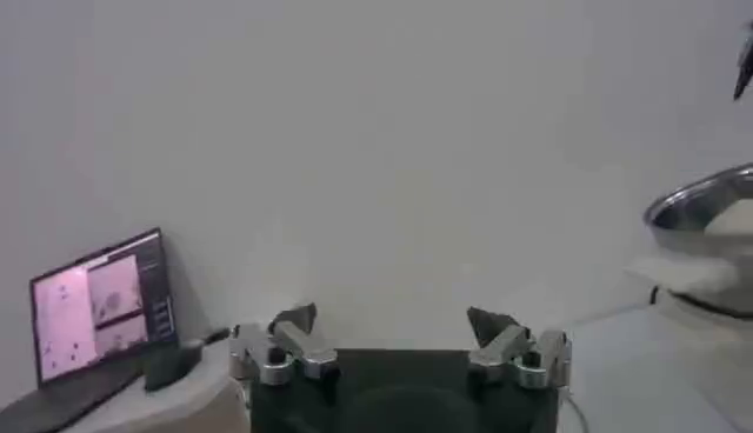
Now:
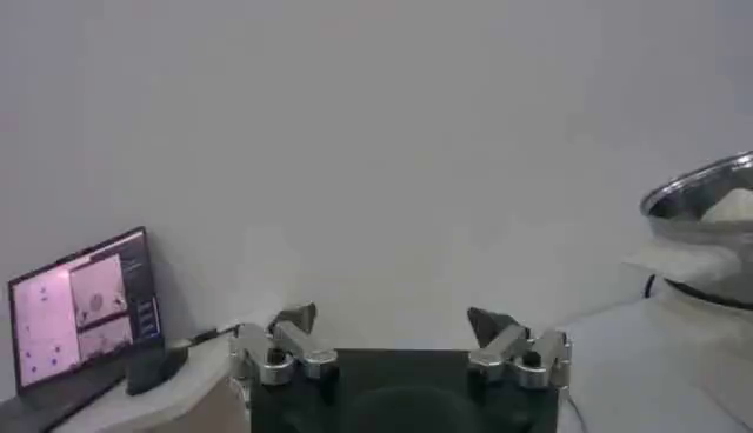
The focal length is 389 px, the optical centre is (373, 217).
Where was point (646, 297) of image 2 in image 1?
[651, 303]
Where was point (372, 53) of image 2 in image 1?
[382, 61]
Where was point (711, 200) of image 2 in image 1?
[712, 212]
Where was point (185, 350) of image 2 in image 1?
[199, 348]
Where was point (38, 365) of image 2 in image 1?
[57, 360]
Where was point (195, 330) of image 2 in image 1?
[209, 329]
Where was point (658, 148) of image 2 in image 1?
[664, 156]
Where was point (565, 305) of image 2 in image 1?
[570, 309]
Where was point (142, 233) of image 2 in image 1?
[158, 234]
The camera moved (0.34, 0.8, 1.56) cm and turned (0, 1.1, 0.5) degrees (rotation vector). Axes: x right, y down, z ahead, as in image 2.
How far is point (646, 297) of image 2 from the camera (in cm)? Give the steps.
In image 1: (651, 303)
Lens distortion: small
Corrected for the turn = (651, 303) rotated by (0, -1.1, -0.5) degrees = (641, 299)
Disparity in x = 641 − 646 = -5 px, too small to triangulate
Depth ≈ 64.6 cm
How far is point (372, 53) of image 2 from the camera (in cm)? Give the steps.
In image 1: (382, 61)
Lens distortion: small
Corrected for the turn = (382, 61) rotated by (0, -1.1, -0.5) degrees = (373, 61)
Disparity in y = 61 − 53 = 8 px, too small to triangulate
Depth ≈ 68.2 cm
